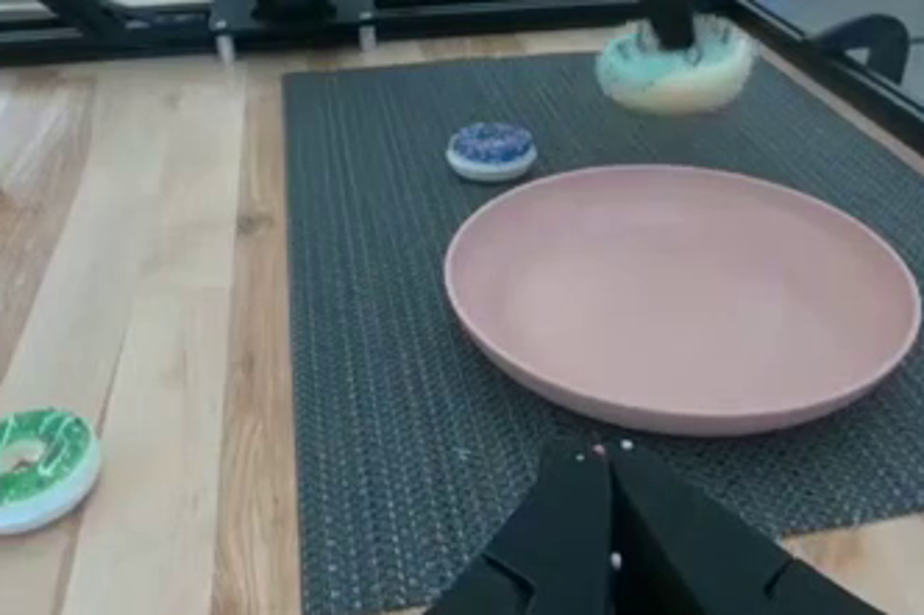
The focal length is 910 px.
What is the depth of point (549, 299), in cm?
40.0
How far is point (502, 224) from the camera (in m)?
0.422
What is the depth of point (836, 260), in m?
0.405
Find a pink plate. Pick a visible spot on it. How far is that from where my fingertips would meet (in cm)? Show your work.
Where the fingertips would meet: pixel (606, 477), depth ≈ 10.9 cm
Pink plate: pixel (686, 299), depth ≈ 40.1 cm
Ahead = object depth − fingertip depth = 40.1 − 10.9 = 29.2 cm
Right of the fingertips ≈ 6.4 cm
Down from the fingertips ≈ -2.9 cm
Total distance = √(ahead² + right² + down²) = √(29.2² + 6.4² + (-2.9)²) = 30.0 cm
